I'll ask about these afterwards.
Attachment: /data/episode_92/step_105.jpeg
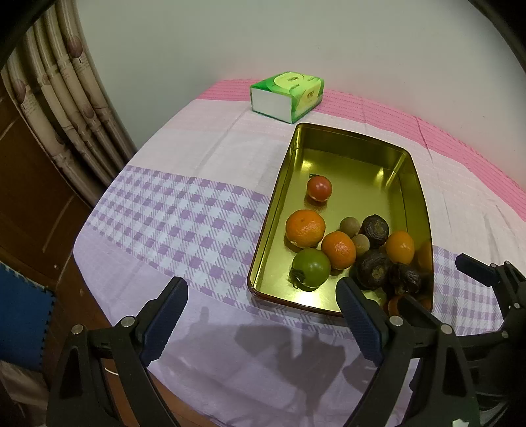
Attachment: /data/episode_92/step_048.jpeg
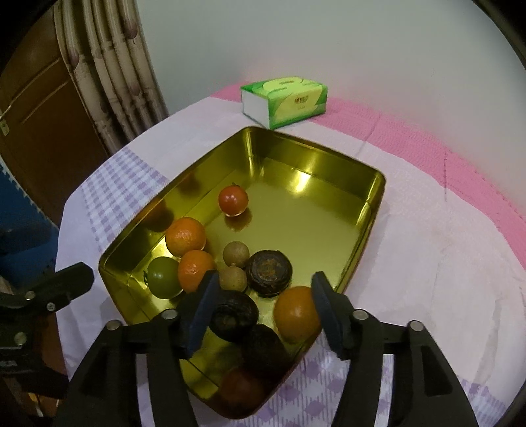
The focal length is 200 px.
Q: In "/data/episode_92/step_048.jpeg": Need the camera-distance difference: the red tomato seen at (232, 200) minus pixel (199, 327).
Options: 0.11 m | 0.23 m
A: 0.11 m
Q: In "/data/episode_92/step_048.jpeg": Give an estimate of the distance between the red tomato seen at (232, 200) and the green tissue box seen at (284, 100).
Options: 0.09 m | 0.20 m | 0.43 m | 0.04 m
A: 0.20 m
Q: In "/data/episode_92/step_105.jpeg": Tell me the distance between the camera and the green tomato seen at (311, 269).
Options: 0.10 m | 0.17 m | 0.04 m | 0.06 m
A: 0.17 m
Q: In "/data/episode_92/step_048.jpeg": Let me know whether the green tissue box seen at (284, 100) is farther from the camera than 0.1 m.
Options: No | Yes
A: Yes
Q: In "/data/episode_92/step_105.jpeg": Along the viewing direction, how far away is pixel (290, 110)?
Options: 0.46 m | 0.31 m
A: 0.31 m
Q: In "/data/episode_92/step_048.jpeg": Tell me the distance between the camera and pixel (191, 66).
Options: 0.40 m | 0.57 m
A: 0.57 m
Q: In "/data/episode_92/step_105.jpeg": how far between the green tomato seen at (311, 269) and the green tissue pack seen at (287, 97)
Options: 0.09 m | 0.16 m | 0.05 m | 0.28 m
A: 0.28 m
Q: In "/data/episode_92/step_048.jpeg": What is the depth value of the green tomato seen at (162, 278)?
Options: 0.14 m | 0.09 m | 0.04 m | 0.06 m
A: 0.14 m
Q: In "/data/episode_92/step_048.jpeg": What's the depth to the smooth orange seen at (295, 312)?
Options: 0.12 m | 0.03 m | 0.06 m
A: 0.12 m
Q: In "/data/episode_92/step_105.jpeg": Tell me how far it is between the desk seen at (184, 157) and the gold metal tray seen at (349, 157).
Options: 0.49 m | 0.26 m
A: 0.26 m
